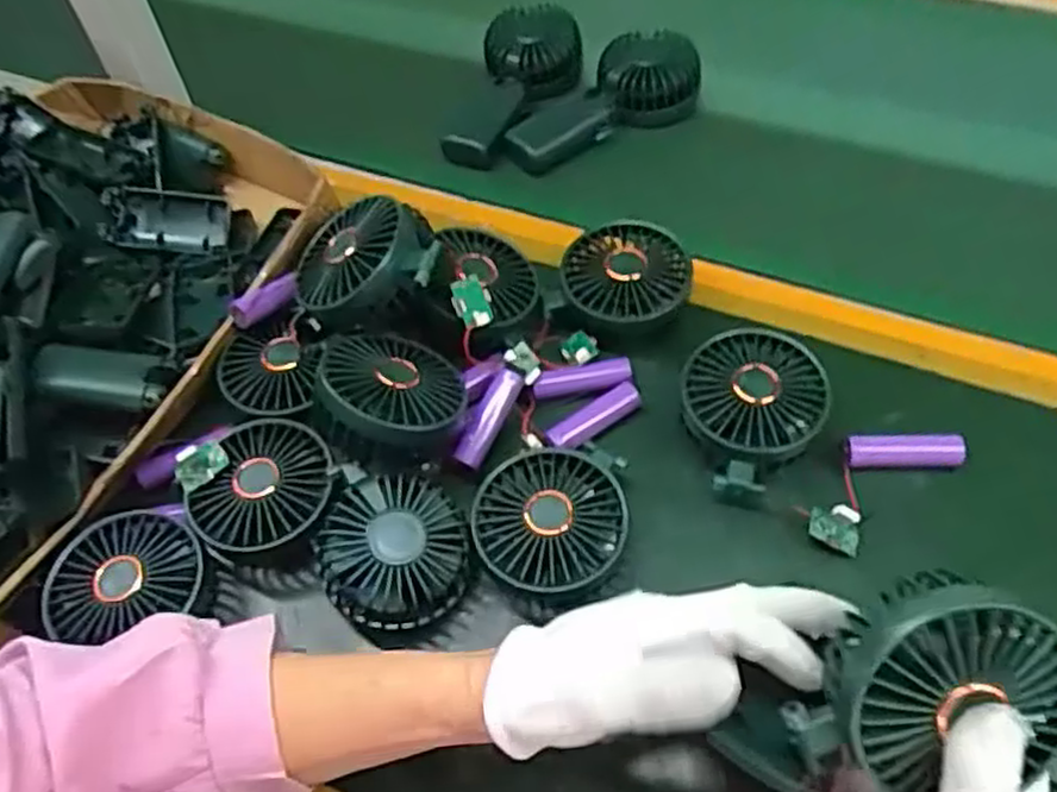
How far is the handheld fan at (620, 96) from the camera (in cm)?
72.0
